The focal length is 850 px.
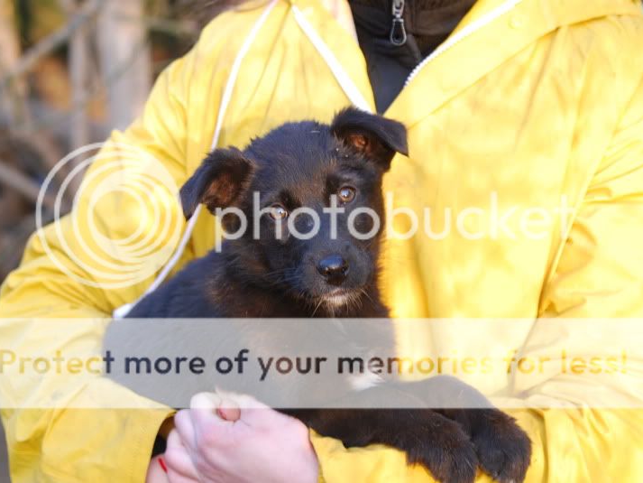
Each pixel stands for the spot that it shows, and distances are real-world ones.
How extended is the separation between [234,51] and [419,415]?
1.21 m

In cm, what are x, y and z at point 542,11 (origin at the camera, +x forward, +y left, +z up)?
(225, -58, 61)

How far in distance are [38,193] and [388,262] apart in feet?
16.1

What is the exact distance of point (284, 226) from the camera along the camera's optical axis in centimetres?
255

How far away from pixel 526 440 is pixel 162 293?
3.82ft

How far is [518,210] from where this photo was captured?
7.23ft

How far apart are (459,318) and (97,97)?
192 inches

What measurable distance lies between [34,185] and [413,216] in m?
5.25

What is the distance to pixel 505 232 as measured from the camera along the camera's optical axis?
2.21 m

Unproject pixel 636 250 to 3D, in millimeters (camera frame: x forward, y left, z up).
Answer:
(2039, -751, -22)

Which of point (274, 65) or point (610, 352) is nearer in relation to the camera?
point (610, 352)

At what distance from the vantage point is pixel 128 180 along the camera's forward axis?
256 cm

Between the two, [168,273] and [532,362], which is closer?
[532,362]

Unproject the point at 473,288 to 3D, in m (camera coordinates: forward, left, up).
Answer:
(2.21, -0.39, -0.12)

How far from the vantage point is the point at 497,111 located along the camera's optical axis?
2235 mm

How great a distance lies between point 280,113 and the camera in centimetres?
257

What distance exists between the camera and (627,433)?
6.31ft

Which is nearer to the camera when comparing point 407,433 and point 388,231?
point 407,433

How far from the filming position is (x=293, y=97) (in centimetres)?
254

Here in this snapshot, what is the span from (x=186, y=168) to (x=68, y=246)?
426mm

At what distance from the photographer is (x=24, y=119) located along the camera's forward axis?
6.24m
